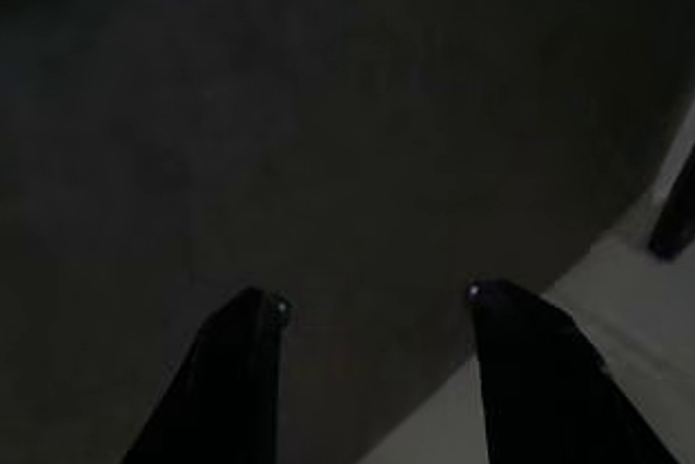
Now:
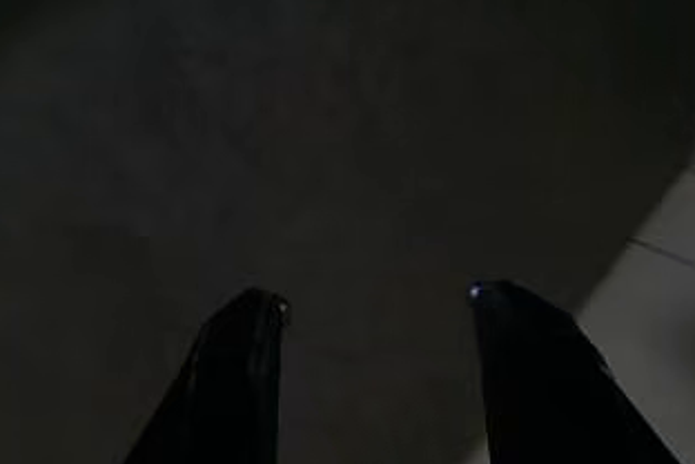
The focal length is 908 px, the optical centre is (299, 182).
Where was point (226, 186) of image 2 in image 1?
[269, 151]
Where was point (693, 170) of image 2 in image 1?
[616, 235]
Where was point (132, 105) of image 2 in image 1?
[222, 51]
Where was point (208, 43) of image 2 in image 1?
[303, 8]
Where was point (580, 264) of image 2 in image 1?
hidden
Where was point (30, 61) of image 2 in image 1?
out of view
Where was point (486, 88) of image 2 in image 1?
[497, 115]
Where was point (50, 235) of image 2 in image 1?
[111, 161]
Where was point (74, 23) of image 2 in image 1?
out of view
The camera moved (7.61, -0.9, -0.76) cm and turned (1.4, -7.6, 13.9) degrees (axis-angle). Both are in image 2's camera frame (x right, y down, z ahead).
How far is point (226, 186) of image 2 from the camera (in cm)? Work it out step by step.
Same point in image 1: (269, 151)
Lens distortion: small
With the camera's turn undone = (269, 151) rotated by (-1.4, 7.6, -13.9) degrees = (385, 166)
Parallax in x = 385 − 226 = 159 px
Pixels from centre = 385 − 299 = 86 px
Depth = (focal length × move right − pixels from centre × move ahead) / parallax = (908 × 7.61 − 86 × (-0.76)) / 159 = (6909.88 − (-65.36)) / 159 = 6975.24 / 159 = 43.9 cm
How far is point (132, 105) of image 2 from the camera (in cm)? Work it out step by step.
Same point in image 1: (222, 51)
Lens distortion: small
With the camera's turn undone = (222, 51) rotated by (-1.4, 7.6, -13.9) degrees = (315, 82)
Parallax in x = 315 − 132 = 183 px
Pixels from centre = 315 − 299 = 16 px
Depth = (focal length × move right − pixels from centre × move ahead) / parallax = (908 × 7.61 − 16 × (-0.76)) / 183 = (6909.88 − (-12.16)) / 183 = 6922.04 / 183 = 37.8 cm
